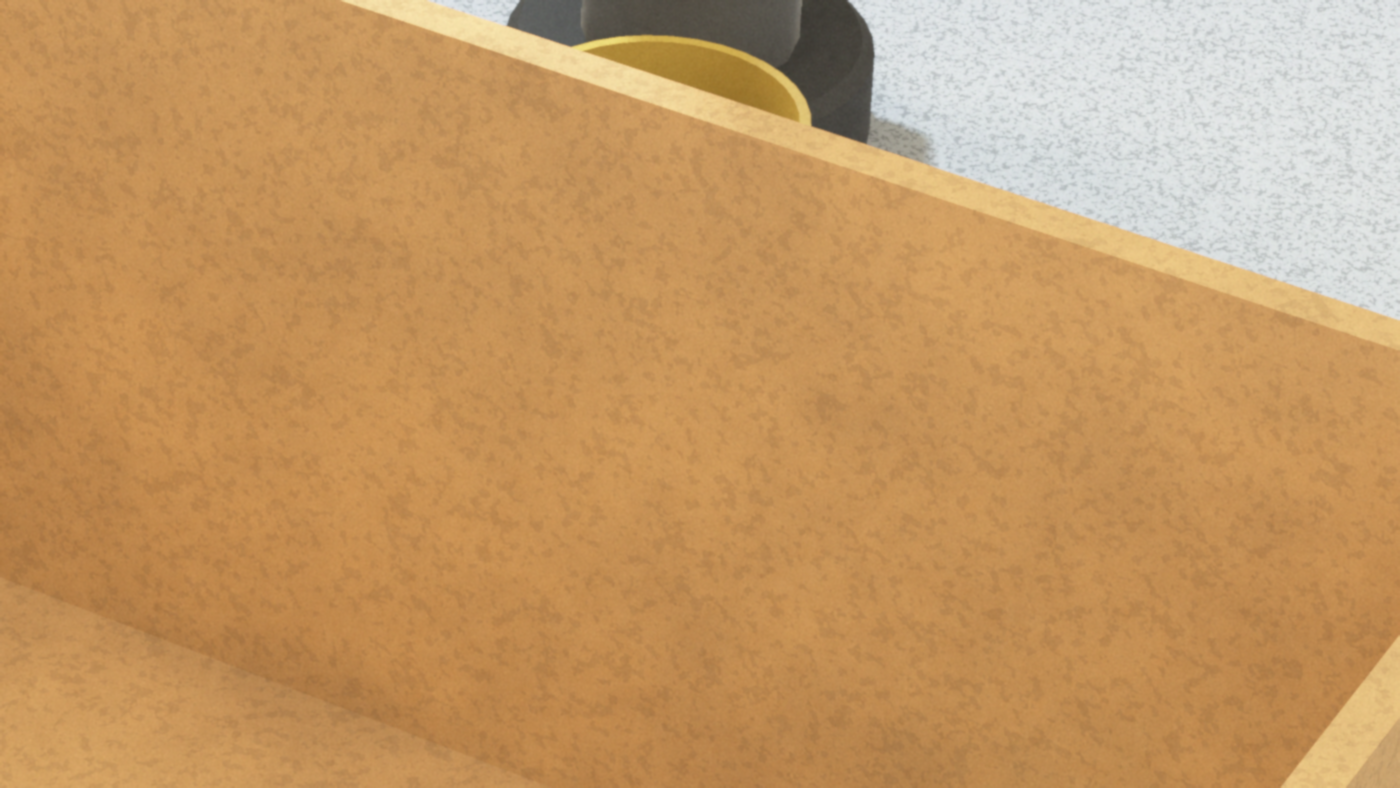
Question: Is it the point at (x=1344, y=105) or the point at (x=213, y=297) that's closer to the camera?
Answer: The point at (x=213, y=297).

Question: Is it the point at (x=1364, y=385) or the point at (x=205, y=707) that's closer to the camera?
Answer: The point at (x=1364, y=385).

Question: how far away is the point at (x=434, y=396) from the camera in this shot
Answer: 1.55 m.

Question: What distance is the point at (x=950, y=648) from the camera at?
Answer: 1.50 m.

Question: Let me know the depth of the point at (x=159, y=418).
Answer: 1.60 m.

